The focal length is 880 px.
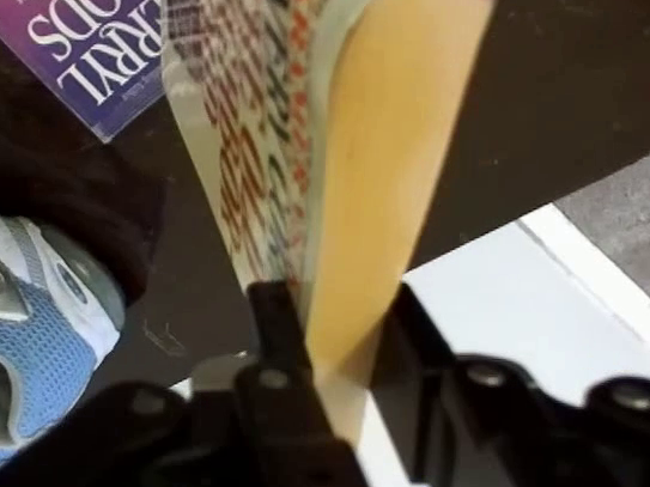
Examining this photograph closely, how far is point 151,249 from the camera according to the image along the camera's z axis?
48.4 cm

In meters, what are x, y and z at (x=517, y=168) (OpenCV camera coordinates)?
(0.079, -0.032, 0.387)

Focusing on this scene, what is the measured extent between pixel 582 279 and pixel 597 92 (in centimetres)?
114.2

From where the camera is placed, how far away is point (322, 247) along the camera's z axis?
5.54 inches

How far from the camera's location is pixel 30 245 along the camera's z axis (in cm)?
46.4

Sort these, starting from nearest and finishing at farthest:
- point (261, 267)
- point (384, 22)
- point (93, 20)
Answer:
point (384, 22) < point (261, 267) < point (93, 20)

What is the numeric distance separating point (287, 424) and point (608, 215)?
1336 millimetres

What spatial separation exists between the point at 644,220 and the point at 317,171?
1.326 meters

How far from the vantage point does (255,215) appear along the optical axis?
0.171m

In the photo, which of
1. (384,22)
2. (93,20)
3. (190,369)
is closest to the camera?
(384,22)

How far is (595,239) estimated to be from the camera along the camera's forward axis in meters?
1.425

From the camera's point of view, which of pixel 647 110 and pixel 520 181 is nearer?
pixel 647 110

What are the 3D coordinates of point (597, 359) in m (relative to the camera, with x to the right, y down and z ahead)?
(0.396, 0.172, 1.391)

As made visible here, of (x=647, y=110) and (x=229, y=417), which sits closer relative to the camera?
(x=229, y=417)

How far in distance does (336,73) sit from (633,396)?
6.0cm

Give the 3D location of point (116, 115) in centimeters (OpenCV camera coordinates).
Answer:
(-8.8, -5.5, 36.3)

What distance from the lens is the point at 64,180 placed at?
460 millimetres

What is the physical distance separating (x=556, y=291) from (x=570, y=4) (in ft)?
3.637

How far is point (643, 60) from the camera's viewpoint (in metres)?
0.341

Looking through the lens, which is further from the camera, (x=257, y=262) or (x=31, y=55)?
(x=31, y=55)

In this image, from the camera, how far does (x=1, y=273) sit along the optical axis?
1.473ft

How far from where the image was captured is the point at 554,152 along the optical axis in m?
0.377

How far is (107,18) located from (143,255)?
0.182m
